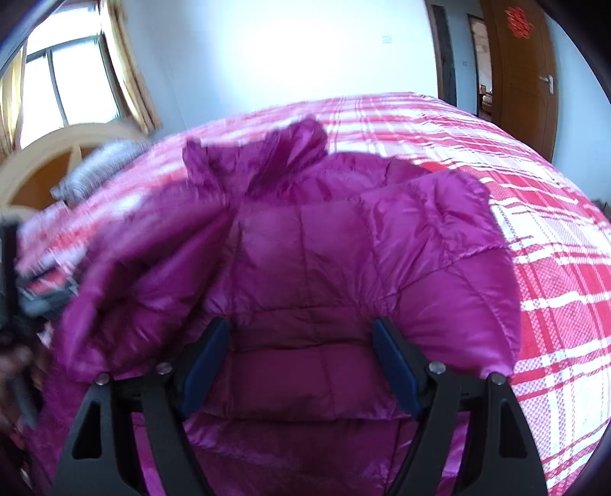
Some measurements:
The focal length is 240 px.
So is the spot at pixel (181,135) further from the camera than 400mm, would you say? yes
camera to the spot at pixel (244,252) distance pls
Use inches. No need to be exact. The camera is 6in from the spot at pixel (244,252).
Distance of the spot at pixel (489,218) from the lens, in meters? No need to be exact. Roughly 0.12m.
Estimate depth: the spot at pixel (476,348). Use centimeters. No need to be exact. Estimated at 9cm.
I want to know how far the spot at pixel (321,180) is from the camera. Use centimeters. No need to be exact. The spot at pixel (321,180) sits about 21cm away.
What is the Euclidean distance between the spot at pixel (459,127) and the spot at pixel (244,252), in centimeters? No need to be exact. It comes to 52cm.
